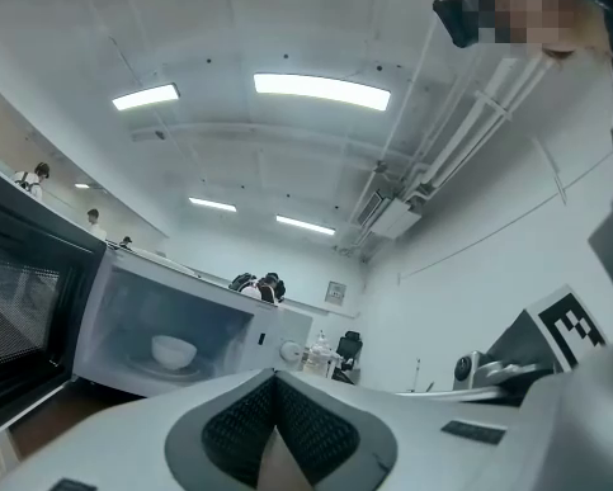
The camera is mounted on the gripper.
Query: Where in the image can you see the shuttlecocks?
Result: I don't see the shuttlecocks anywhere in the frame.
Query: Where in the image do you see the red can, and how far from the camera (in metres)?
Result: There isn't a red can in this view.
Query: What is the distance between the camera and the point at <152, 248>? A rough figure will do. Answer in a sentence.
Result: The point at <152, 248> appears at a camera distance of 4.3 m.
Query: How far into the scene is the bowl, counting from the camera? A rough figure will do. Answer in a sentence.
Result: The bowl lies at roughly 0.3 m from the camera.
